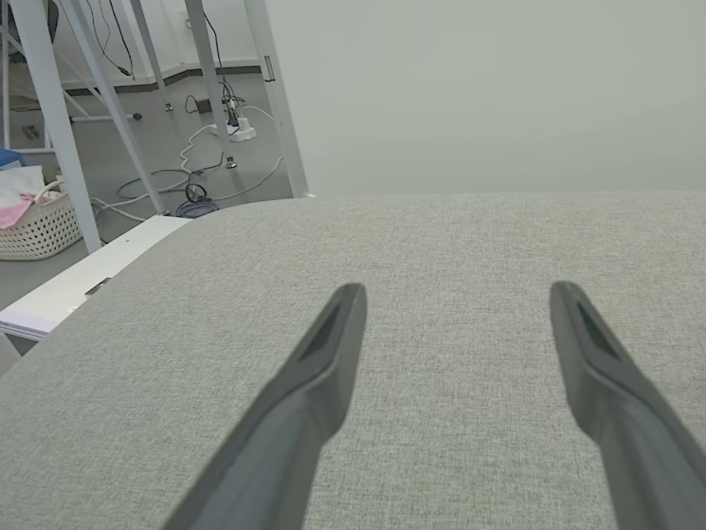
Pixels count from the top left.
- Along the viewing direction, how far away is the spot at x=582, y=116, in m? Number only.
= 0.595
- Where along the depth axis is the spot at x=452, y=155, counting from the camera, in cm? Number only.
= 68.6
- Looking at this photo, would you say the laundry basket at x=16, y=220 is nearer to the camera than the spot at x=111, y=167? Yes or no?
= yes
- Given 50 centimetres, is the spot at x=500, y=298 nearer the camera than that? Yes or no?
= yes
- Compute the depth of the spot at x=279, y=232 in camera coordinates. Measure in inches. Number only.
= 17.3
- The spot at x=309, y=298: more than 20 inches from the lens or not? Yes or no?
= no
